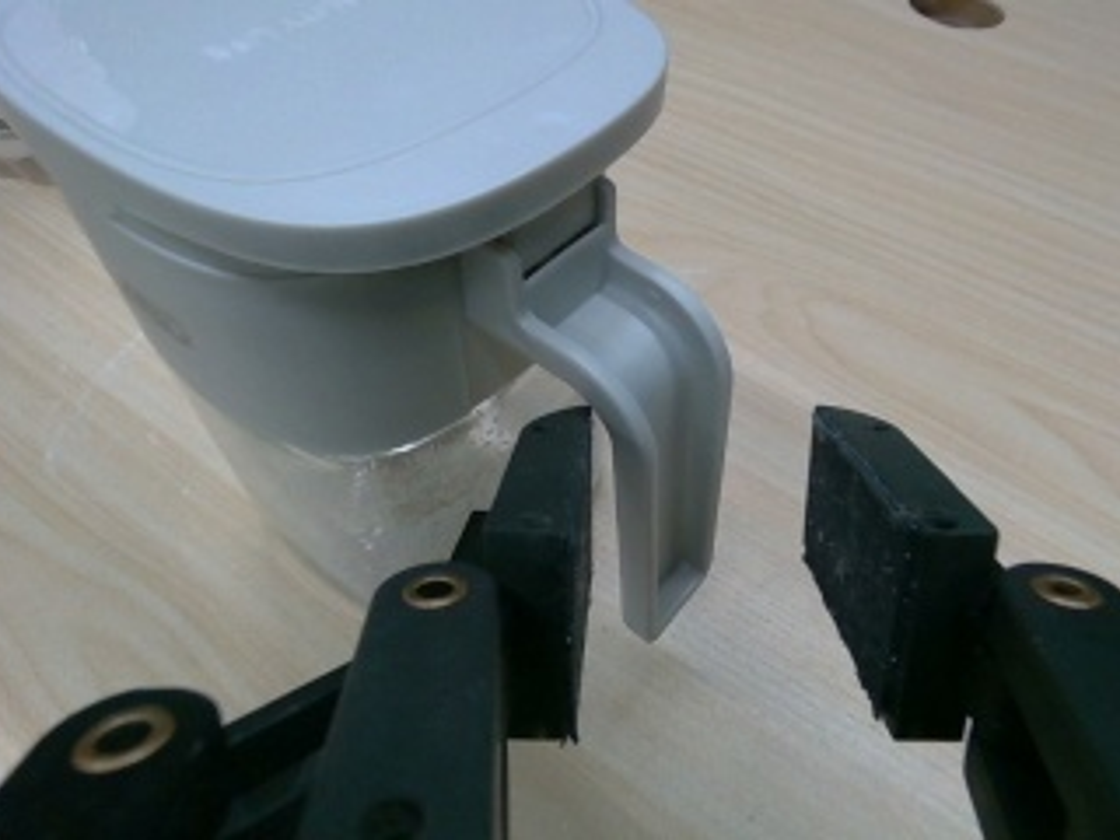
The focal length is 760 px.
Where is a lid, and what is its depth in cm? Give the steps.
Location: (341, 131)
Opposite edges: (47, 134), (638, 134)
Span in pixels = 638 − 47 = 591 px
Physical span ≈ 6.8 cm
Distance from the camera = focal length × physical span / span in pixels = 760 × 6.8 / 591 = 8.7 cm
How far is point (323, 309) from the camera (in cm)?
9.4
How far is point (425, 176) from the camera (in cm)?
8.5
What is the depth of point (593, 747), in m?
0.156
